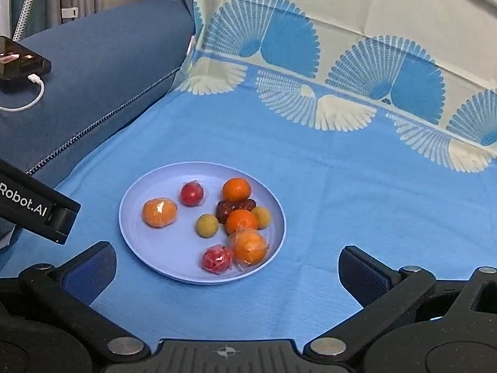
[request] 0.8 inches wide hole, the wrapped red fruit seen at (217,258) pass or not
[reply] no
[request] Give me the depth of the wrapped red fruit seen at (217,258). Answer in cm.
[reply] 34.6 centimeters
